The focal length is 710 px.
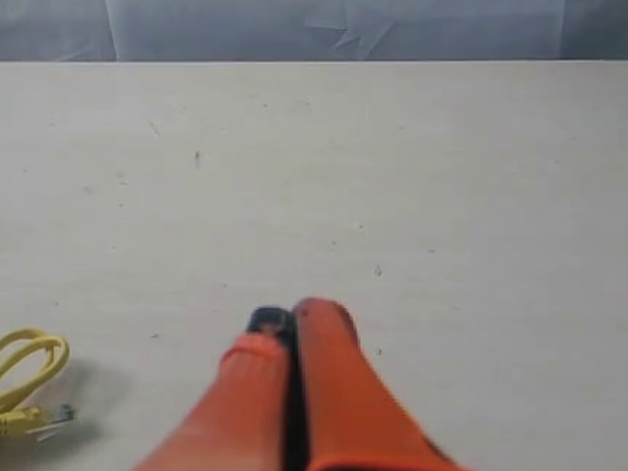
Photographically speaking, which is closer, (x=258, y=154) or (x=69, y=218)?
(x=69, y=218)

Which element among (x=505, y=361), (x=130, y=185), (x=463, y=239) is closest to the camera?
(x=505, y=361)

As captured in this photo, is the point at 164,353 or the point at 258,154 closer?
the point at 164,353

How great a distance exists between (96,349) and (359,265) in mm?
154

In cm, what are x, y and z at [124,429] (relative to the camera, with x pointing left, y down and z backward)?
(8.6, 8.7, -33.4)

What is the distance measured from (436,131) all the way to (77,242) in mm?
281

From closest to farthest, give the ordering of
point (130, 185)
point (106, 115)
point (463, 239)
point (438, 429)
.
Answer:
1. point (438, 429)
2. point (463, 239)
3. point (130, 185)
4. point (106, 115)

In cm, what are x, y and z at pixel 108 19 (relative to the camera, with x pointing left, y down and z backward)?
(21.6, -22.6, -73.2)

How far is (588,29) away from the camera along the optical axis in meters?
0.73

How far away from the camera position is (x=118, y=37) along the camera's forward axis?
74.4 centimetres

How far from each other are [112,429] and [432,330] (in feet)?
0.54

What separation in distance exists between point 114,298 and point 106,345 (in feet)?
0.12

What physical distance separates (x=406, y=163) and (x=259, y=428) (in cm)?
45.0

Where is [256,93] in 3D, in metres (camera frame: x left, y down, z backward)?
(0.050, -0.123, -0.612)

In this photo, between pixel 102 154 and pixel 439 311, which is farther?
pixel 102 154

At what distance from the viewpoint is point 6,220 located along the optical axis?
460 millimetres

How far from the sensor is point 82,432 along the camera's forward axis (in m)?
0.33

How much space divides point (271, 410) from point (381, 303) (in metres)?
0.32

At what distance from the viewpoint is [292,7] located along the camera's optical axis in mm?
719

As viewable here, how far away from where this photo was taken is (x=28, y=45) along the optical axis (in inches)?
29.64

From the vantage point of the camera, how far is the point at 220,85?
0.62 meters

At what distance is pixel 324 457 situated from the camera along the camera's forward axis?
77 millimetres

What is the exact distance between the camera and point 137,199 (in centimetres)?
48.1
